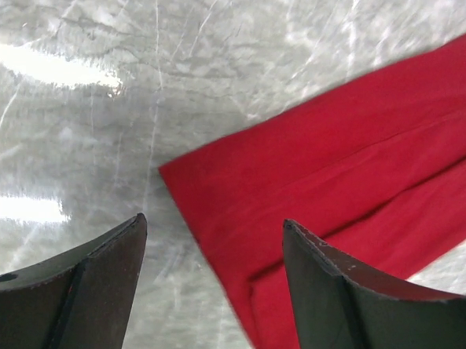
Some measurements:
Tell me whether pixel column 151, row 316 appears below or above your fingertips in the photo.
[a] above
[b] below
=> b
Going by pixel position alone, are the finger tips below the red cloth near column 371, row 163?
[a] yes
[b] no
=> a
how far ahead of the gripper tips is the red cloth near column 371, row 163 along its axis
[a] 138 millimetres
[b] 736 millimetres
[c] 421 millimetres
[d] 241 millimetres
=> a
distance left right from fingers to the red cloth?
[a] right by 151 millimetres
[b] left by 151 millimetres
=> a
